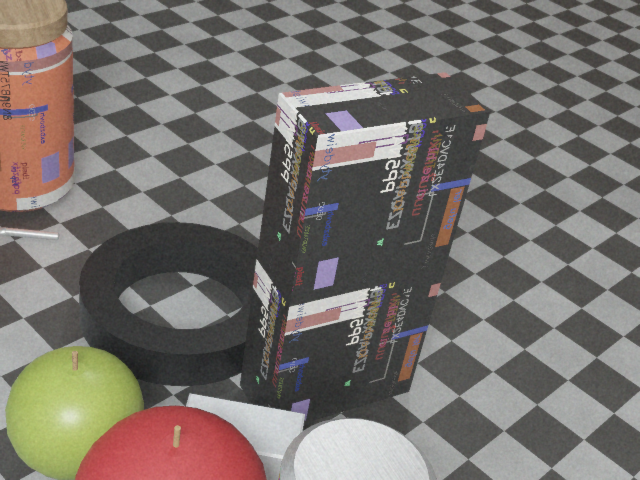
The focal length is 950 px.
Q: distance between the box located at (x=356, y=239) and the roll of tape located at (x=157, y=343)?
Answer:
about 0.134 m
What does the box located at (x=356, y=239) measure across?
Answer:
about 0.094 m
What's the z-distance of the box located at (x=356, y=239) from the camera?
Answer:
about 0.433 m
